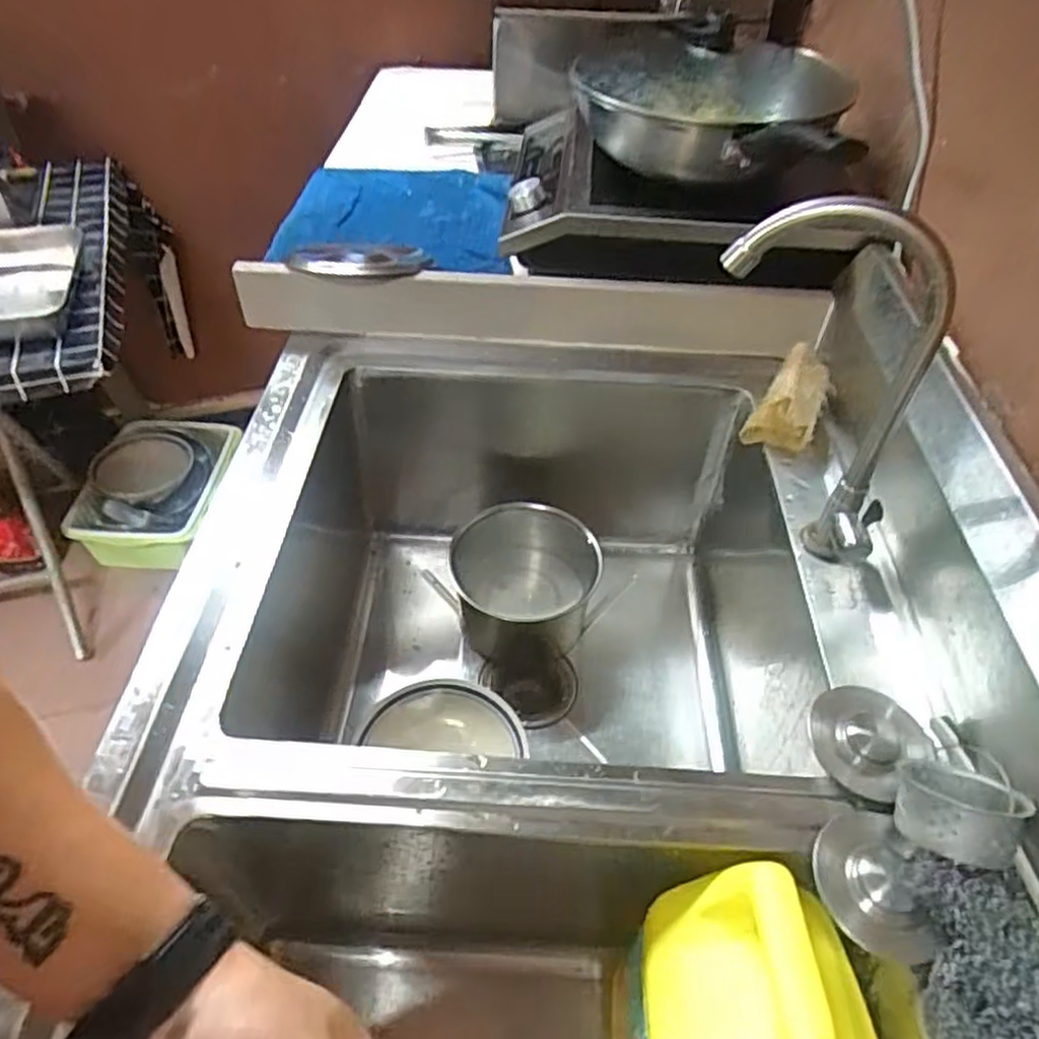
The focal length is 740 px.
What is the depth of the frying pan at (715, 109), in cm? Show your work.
Edge pixels: (570, 76), (855, 102)
Physical size ≈ 31.9 cm
Size in pixels = sqrt((855 - 570)^2 + (102 - 76)^2) = 286 px
Depth = focal length * physical size / size in pixels = 740 * 31.9 / 286 = 82.5 cm
